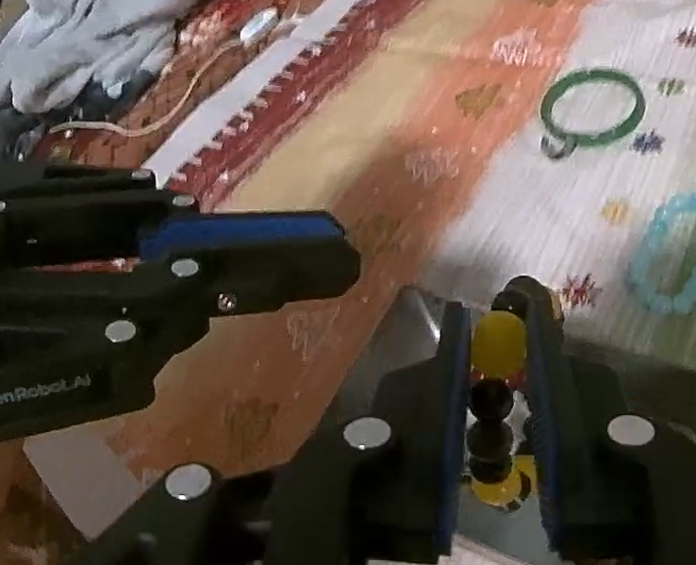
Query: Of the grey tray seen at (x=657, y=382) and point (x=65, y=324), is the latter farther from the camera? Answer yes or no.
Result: No
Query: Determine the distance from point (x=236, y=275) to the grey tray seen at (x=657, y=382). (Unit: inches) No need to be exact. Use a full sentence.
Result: The distance from point (x=236, y=275) to the grey tray seen at (x=657, y=382) is 6 inches.
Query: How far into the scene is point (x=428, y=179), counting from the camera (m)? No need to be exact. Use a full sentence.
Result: Point (x=428, y=179) has a depth from the camera of 0.38 meters.
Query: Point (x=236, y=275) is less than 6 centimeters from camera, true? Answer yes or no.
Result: No
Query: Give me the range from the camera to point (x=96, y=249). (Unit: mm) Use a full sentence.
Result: Point (x=96, y=249) is at a depth of 168 millimeters.
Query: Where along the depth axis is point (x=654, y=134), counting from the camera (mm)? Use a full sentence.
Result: Point (x=654, y=134) lies at roughly 323 millimeters from the camera.
